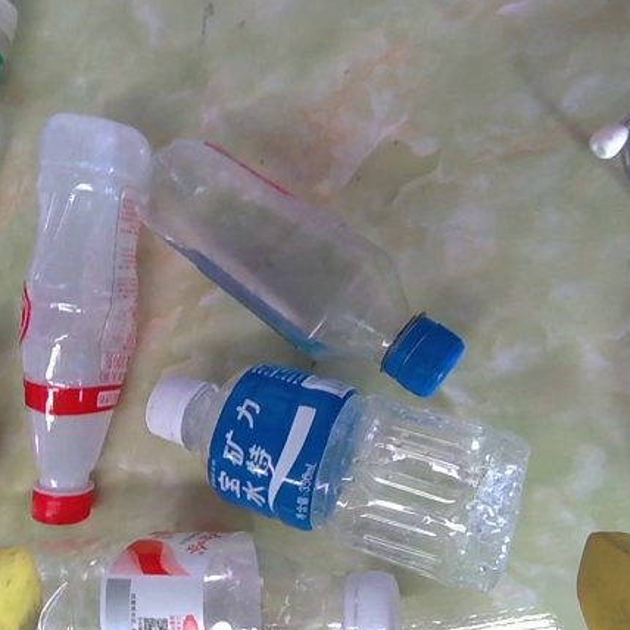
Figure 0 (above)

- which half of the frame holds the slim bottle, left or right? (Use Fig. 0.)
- right
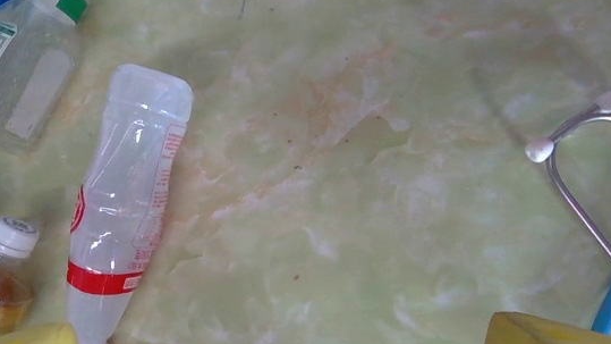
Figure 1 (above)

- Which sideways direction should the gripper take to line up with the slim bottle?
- left
